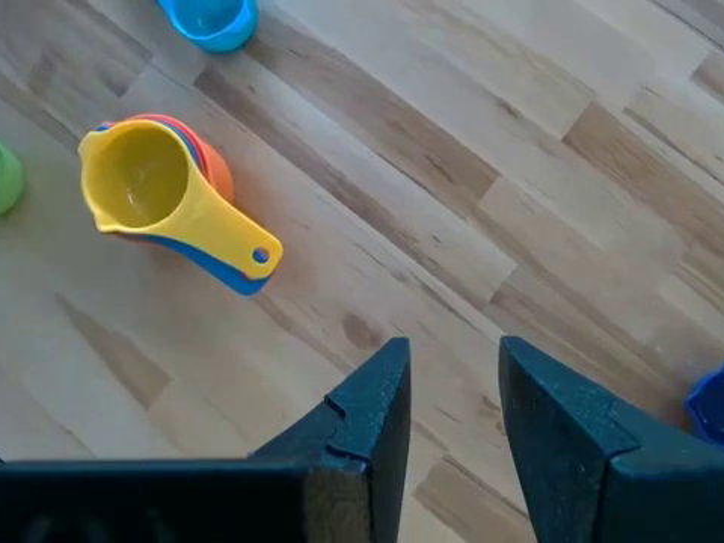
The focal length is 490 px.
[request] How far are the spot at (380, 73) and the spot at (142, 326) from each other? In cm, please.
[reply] Roughly 26.2cm in a straight line.
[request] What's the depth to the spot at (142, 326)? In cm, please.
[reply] 38.8cm from the camera.
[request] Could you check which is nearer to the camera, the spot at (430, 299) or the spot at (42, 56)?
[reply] The spot at (430, 299), by the look of it.
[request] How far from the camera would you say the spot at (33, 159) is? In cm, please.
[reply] Maybe 41.2cm.
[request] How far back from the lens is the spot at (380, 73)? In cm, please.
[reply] 36.5cm.
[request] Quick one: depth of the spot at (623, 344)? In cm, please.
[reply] Estimated at 32.3cm.
